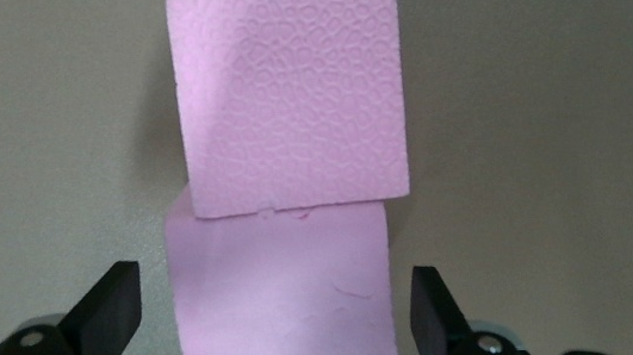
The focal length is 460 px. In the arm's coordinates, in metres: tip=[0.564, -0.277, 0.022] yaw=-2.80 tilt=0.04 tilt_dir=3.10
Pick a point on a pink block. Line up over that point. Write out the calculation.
Pink block: at (278, 305)
Going straight down, the gripper lands at: (276, 289)
Offset right in the picture ≈ 0.001 m
Offset up in the picture ≈ 0.010 m, ignoring height (the point only appears below the landing spot because of the viewpoint)
Picture right, in the arm's axes = (cos(yaw), sin(yaw)) = (cos(-2.80), sin(-2.80)) = (-0.942, -0.335)
Picture up, in the arm's axes = (-sin(yaw), cos(yaw)) = (0.335, -0.942)
Move = offset right × picture right + offset up × picture up = 0.001 × (-0.942, -0.335) + 0.010 × (0.335, -0.942) = (0.002, -0.010) m
Goal = tip + move = (0.564, -0.277) + (0.002, -0.010) = (0.566, -0.287) m
Distance to move = √(0.002² + (-0.010)²) = 0.010 m
Lined up before the move (within 0.02 m)? 0.010 < 0.02, so yes
